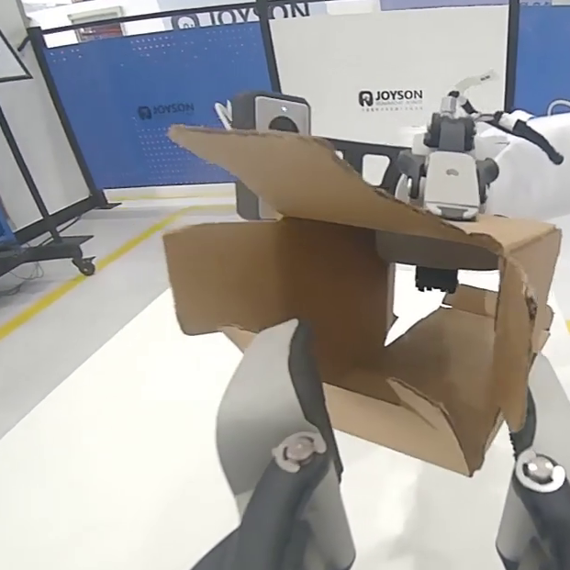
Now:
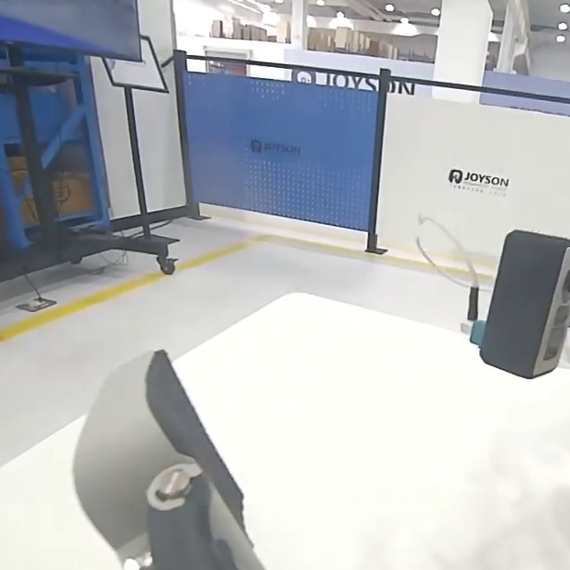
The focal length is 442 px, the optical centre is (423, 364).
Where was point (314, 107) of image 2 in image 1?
[195, 54]
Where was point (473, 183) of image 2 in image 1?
[385, 102]
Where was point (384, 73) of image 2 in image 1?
out of view
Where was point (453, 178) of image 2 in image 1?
[364, 101]
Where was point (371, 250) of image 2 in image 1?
hidden
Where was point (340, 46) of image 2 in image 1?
out of view
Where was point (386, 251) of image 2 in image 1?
hidden
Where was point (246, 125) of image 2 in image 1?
[129, 92]
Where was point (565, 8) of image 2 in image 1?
out of view
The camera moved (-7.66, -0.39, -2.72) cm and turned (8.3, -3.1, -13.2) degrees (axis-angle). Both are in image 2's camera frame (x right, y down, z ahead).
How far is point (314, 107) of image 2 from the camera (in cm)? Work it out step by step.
In image 1: (195, 54)
Lens distortion: too large to triangulate
Depth by eye ~ 293.7 cm
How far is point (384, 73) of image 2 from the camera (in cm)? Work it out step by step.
In image 1: out of view, so can't triangulate
Depth by eye ~ 274.3 cm
